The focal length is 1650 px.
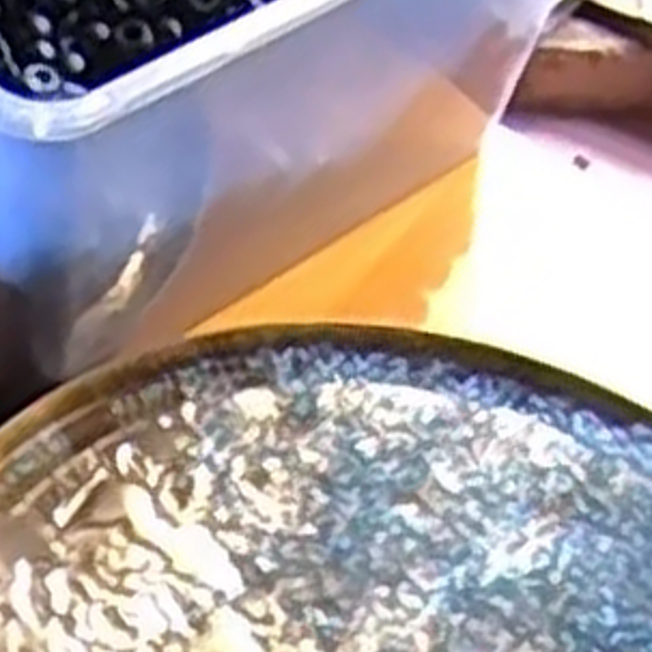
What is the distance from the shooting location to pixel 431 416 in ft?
1.797

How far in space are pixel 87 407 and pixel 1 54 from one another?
0.541ft

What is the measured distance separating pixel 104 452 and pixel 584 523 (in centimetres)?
14.8

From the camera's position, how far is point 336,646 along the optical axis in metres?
0.482

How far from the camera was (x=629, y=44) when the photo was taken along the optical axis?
156.6cm

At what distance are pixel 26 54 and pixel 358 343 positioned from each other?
0.571 ft

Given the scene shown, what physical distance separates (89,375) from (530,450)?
0.144 metres

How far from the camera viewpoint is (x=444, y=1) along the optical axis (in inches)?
23.20

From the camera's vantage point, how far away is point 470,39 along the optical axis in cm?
60.7

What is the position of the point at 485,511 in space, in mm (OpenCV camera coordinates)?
(48, 56, 521)

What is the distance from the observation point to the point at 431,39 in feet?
1.939

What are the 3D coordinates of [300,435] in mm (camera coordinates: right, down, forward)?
(-9, 35, 535)

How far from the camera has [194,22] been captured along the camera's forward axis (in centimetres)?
64.7

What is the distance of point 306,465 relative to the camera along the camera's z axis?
0.525m

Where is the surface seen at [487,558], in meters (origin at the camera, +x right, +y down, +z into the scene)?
(0.047, 0.069, 0.507)

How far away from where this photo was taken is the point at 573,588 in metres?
0.501
